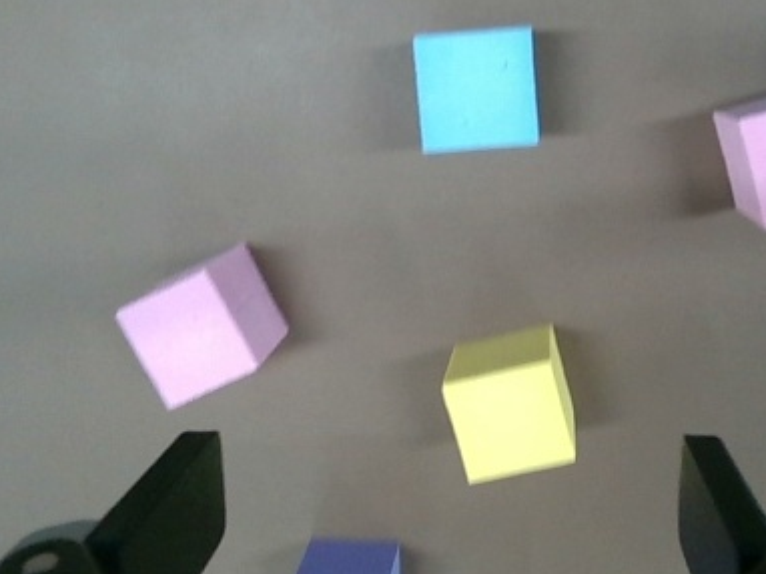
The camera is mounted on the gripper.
> With the gripper opened to 0.059 meters, will the pink block at <205, 328> fit between the fingers? Return a boolean.
False
> With the gripper opened to 0.1 meters, will the yellow block at <508, 402> fit between the fingers? Return a boolean.
True
> With the gripper opened to 0.1 meters, will the light blue block at <478, 91> fit between the fingers? Return a boolean.
True
> Looking at this photo, what's the depth of the light blue block at <478, 91>? (Unit: m)
Approximately 0.400 meters.
